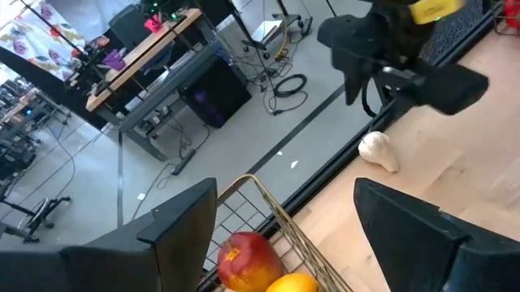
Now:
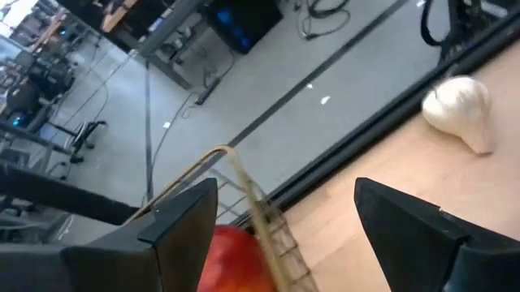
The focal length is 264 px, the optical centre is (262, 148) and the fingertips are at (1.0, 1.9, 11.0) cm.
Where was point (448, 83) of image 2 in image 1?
[369, 134]
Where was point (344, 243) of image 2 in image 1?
[326, 238]
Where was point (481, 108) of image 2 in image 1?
[386, 146]
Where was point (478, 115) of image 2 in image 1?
[385, 150]
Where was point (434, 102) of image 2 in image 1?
[363, 145]
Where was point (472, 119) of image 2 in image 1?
[383, 153]
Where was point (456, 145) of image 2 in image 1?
[380, 169]
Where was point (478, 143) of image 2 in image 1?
[389, 166]
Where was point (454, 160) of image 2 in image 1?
[380, 177]
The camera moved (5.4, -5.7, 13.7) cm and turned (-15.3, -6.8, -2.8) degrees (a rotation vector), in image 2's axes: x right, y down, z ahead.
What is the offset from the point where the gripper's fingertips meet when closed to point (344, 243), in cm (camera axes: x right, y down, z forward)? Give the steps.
In image 1: (326, 238)
Lens distortion: small
With the camera's turn undone = (326, 238) rotated by (15.3, 6.8, 2.8) degrees = (353, 170)
Shift in y = 170 - 243 = -73 px
Pixels from centre = 170 - 148 = 22 px
Depth = (focal length * move down - pixels from centre * move ahead) / shift = (264 * (-5.7) - 22 * 13.7) / (-73) = (-1504.8 - 301.4) / (-73) = -1806.2 / (-73) = 24.7 cm
Right of the camera: about 7.8 cm
Down from the camera: about 9.0 cm
Offset = (right, down, depth) - fingertips = (7.8, 9.0, 24.7) - (1.0, 1.9, 11.0) = (6.8, 7.1, 13.7) cm
Would the fingertips close on that exact spot? no
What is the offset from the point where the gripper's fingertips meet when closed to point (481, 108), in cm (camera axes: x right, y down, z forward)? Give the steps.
In image 1: (386, 146)
Lens distortion: small
With the camera's turn undone = (386, 146) rotated by (15.3, 6.8, 2.8) degrees = (434, 79)
Shift in x = 434 - 481 = -47 px
Pixels from centre = 434 - 262 = 172 px
Depth = (focal length * move right - pixels from centre * move ahead) / shift = (264 * 5.4 - 172 * 13.7) / (-47) = (1425.6 - 2356.4) / (-47) = -930.8 / (-47) = 19.8 cm
Right of the camera: about 16.7 cm
Down from the camera: about -3.1 cm
Offset = (right, down, depth) - fingertips = (16.7, -3.1, 19.8) - (1.0, 1.9, 11.0) = (15.7, -5.0, 8.8) cm
Would the fingertips close on that exact spot? no
